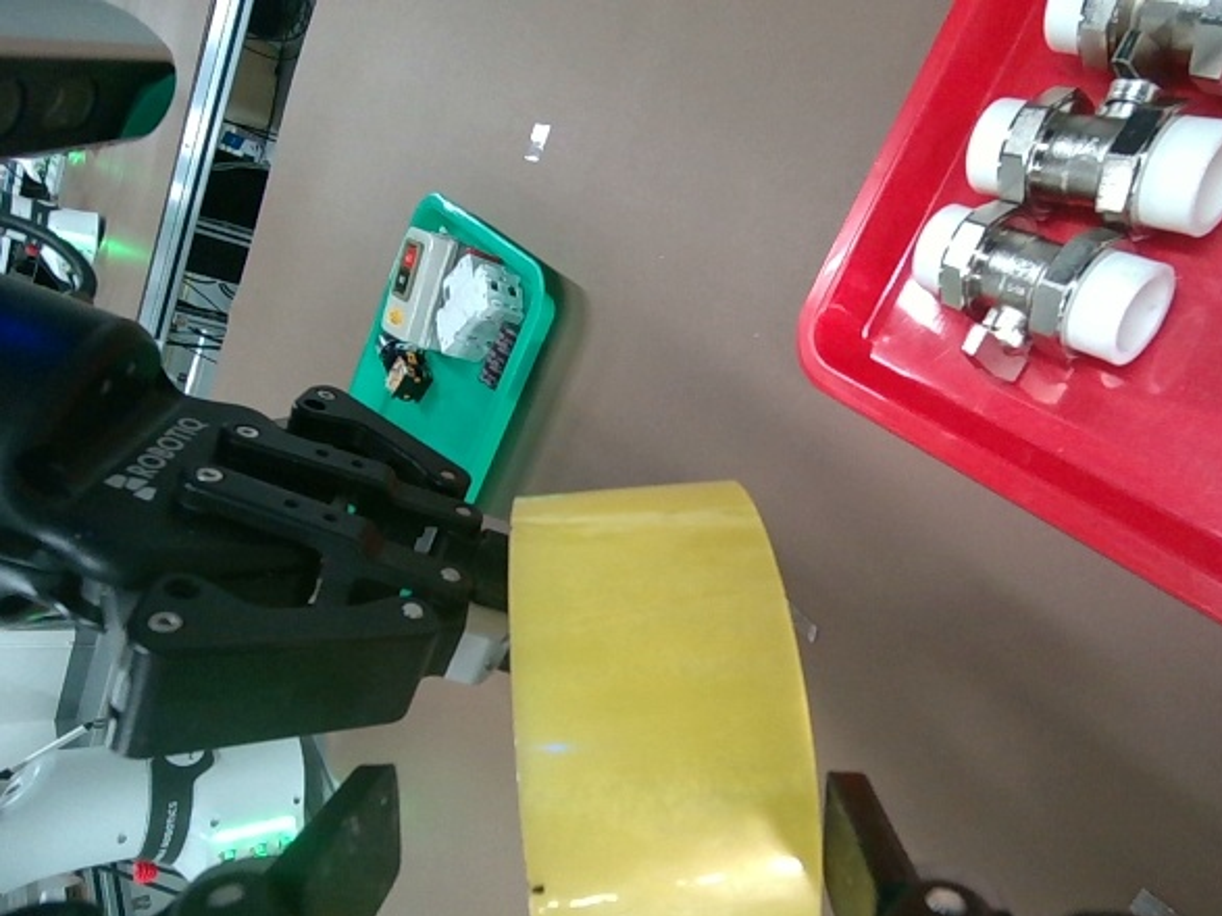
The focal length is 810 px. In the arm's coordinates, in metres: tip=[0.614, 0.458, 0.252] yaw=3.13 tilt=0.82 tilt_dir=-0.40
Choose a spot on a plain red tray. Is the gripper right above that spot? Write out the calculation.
Plain red tray: pixel (1177, 459)
Where the gripper would land: (1063, 706)
Gap right in the picture ≈ 0.053 m
Gap up in the picture ≈ 0.101 m
Picture right, in the arm's axes = (cos(yaw), sin(yaw)) = (cos(3.13), sin(3.13)) = (-1.000, 0.012)
Picture up, in the arm's axes = (-sin(yaw), cos(yaw)) = (-0.012, -1.000)
Move = gap right × picture right + gap up × picture up = 0.053 × (-1.000, 0.012) + 0.101 × (-0.012, -1.000) = (-0.054, -0.100) m
New position = tip + move = (0.614, 0.458) + (-0.054, -0.100) = (0.560, 0.358) m
Distance to move = √((-0.054)² + (-0.100)²) = 0.114 m
Lined up (within 0.02 m)? 0.114 ≥ 0.02, so no
